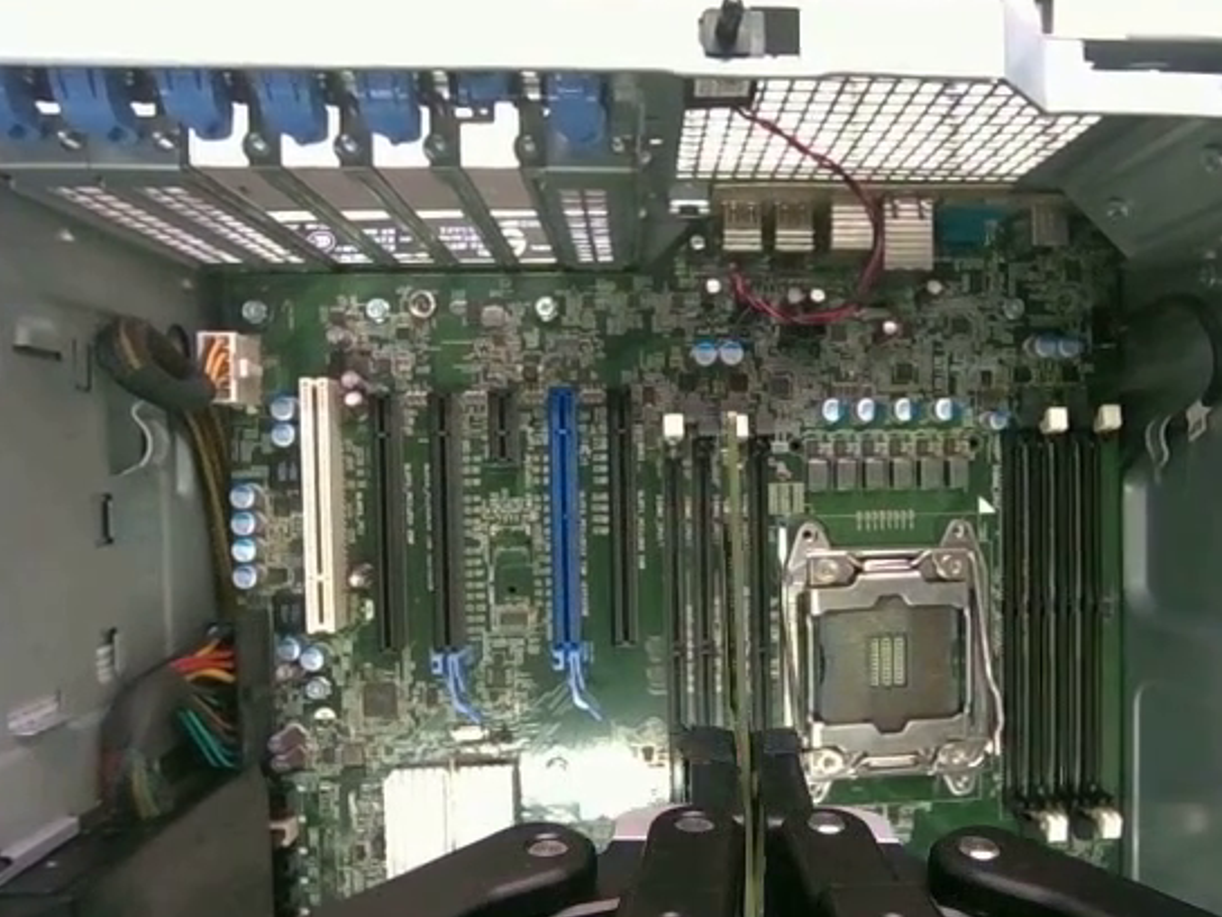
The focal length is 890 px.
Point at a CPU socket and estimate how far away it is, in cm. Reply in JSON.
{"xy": [892, 693], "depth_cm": 32.5}
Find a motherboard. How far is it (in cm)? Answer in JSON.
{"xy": [562, 518], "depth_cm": 30.8}
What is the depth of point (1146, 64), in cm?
19.4
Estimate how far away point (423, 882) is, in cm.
9.1
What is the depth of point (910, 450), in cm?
32.6
